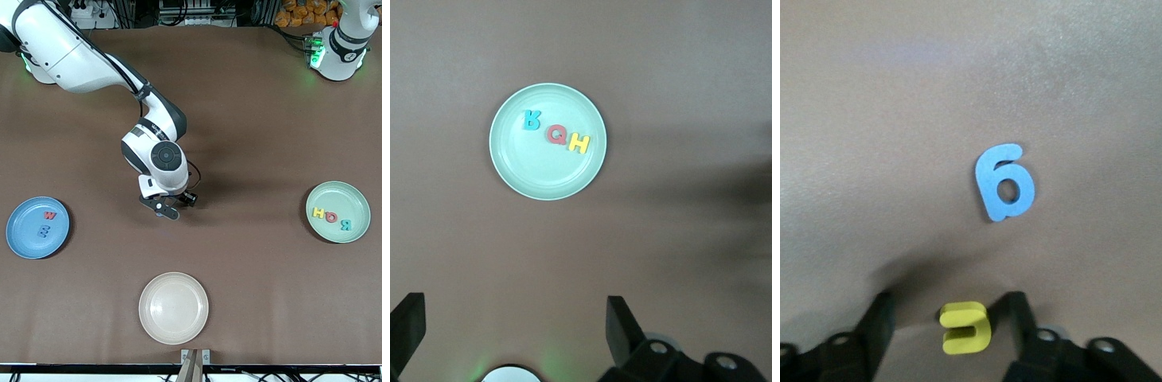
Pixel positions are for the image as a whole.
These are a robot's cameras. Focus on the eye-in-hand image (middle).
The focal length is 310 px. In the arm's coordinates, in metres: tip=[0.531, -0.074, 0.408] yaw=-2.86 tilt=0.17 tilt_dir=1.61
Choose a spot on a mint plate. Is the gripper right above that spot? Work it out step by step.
Mint plate: pixel (534, 172)
Spot straight below the gripper: (539, 171)
Gap right in the picture ≈ -0.009 m
Gap up in the picture ≈ -0.003 m
Picture right, in the arm's axes = (cos(yaw), sin(yaw)) = (cos(-2.86), sin(-2.86)) = (-0.961, -0.278)
Picture up, in the arm's axes = (-sin(yaw), cos(yaw)) = (0.278, -0.961)
Move = gap right × picture right + gap up × picture up = -0.009 × (-0.961, -0.278) + (-0.003) × (0.278, -0.961) = (0.008, 0.005) m
New position = tip + move = (0.531, -0.074) + (0.008, 0.005) = (0.539, -0.069) m
Length of the move = √(0.008² + 0.005²) = 0.009 m
Lined up (within 0.02 m)? 0.009 < 0.02, so yes
